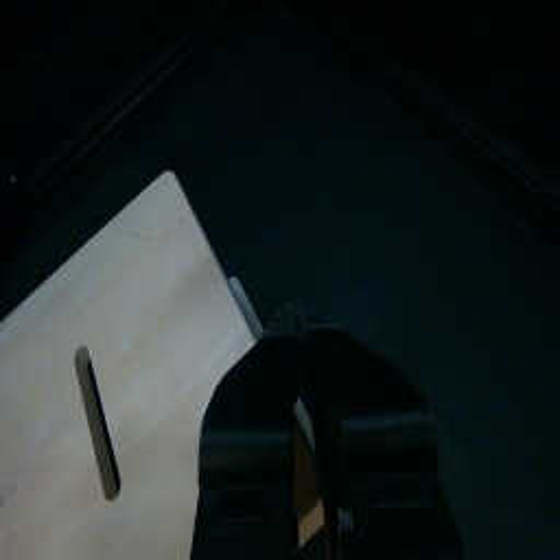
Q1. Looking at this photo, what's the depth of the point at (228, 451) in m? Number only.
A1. 0.07

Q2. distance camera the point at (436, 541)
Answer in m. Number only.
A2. 0.07

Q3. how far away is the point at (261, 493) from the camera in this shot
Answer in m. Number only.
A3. 0.07

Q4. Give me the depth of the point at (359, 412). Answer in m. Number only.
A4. 0.08

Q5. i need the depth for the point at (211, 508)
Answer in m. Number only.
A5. 0.07

